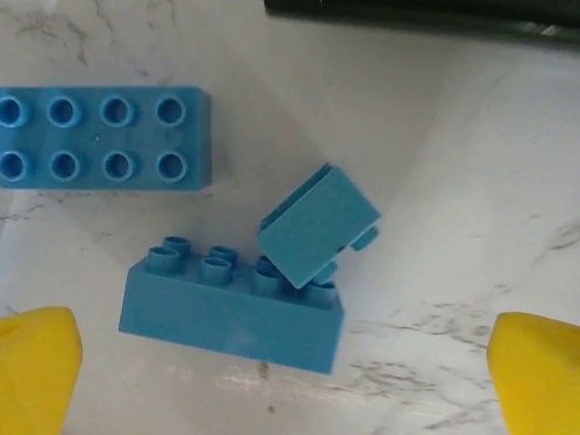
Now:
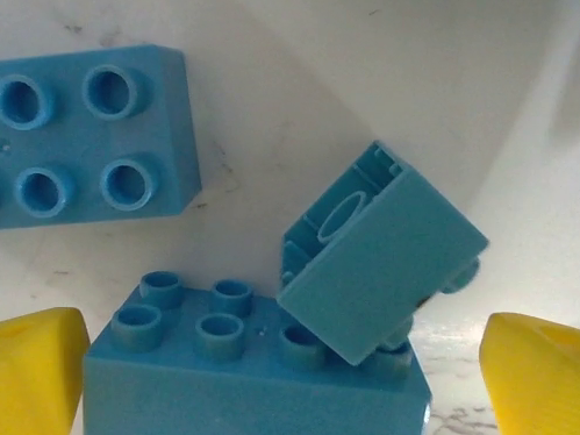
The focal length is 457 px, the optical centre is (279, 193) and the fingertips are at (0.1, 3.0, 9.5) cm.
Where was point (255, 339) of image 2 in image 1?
[237, 278]
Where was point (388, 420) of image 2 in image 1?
[317, 329]
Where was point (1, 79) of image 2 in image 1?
[107, 97]
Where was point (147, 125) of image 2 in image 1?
[188, 132]
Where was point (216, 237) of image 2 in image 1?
[217, 217]
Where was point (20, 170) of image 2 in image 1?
[106, 151]
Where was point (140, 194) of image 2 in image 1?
[178, 172]
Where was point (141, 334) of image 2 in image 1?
[166, 260]
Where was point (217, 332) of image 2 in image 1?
[215, 264]
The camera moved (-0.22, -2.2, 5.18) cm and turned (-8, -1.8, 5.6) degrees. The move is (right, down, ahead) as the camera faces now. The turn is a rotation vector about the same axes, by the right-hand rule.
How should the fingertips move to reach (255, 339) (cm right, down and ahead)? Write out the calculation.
Match in image 1: (237, 278)
Lens distortion: small
With the camera's turn undone = (237, 278) rotated by (8, 1.8, -5.6) degrees = (257, 216)
Shift in y = 216 - 339 = -123 px
Pixels from centre = 216 - 193 = 23 px
Depth = (focal length * move down - pixels from centre * move ahead) / shift = (457 * (-2.2) - 23 * 5.18) / (-123) = (-1005.4 - 119.14) / (-123) = -1124.54 / (-123) = 9.1 cm
Right of the camera = (x - centre x) * depth / focal length = (255 - 279) * 9.1 / 457 = -0.5 cm
Down from the camera = (y - centre y) * depth / focal length = (339 - 193) * 9.1 / 457 = 2.9 cm
Offset = (right, down, depth) - fingertips = (-0.5, 2.9, 9.1) - (0.1, 3.0, 9.5) = (-0.6, -0.1, -0.4) cm
Would closing now pinch that exact spot? yes
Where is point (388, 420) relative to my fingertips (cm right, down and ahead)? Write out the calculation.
Match in image 1: (317, 329)
Lens distortion: small
With the camera's turn undone = (317, 329) rotated by (8, 1.8, -5.6) degrees = (340, 257)
Shift in y = 257 - 420 = -163 px
Pixels from centre = 257 - 193 = 64 px
Depth = (focal length * move down - pixels from centre * move ahead) / shift = (457 * (-2.2) - 64 * 5.18) / (-163) = (-1005.4 - 331.52) / (-163) = -1336.92 / (-163) = 8.2 cm
Right of the camera = (x - centre x) * depth / focal length = (388 - 279) * 8.2 / 457 = 2.0 cm
Down from the camera = (y - centre y) * depth / focal length = (420 - 193) * 8.2 / 457 = 4.1 cm
Offset = (right, down, depth) - fingertips = (2.0, 4.1, 8.2) - (0.1, 3.0, 9.5) = (1.9, 1.1, -1.3) cm
Would closing now pinch that exact spot? yes
